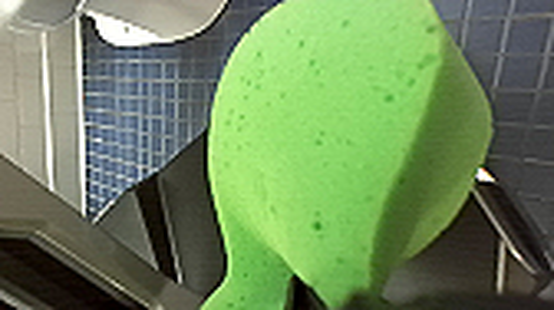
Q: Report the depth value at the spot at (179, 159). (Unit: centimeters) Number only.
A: 47
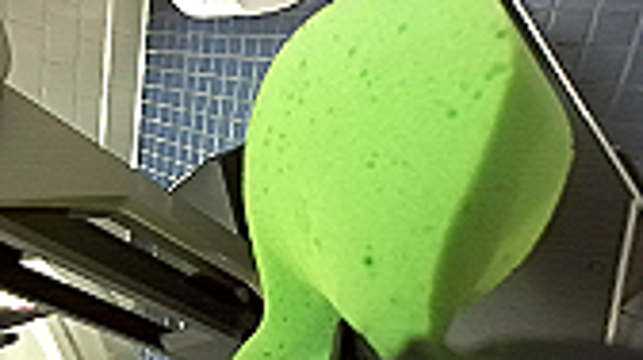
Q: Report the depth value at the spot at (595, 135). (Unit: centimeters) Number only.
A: 26
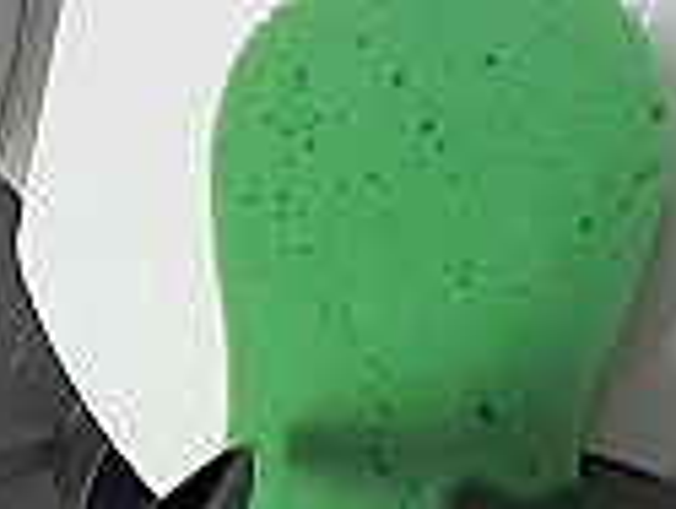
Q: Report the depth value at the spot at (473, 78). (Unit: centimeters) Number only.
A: 10
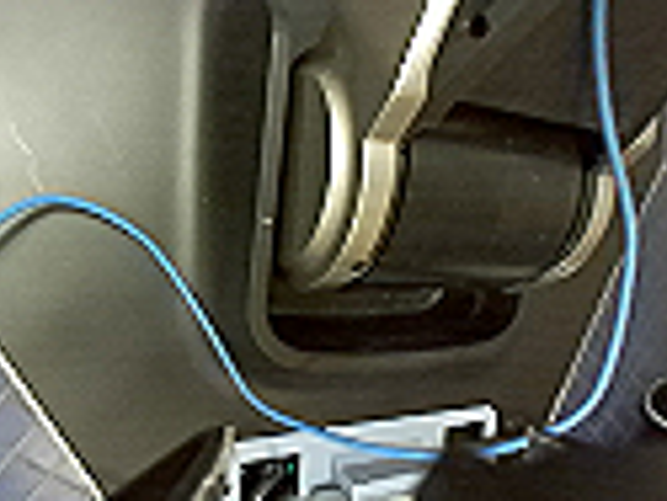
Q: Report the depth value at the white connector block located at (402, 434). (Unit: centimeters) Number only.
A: 34
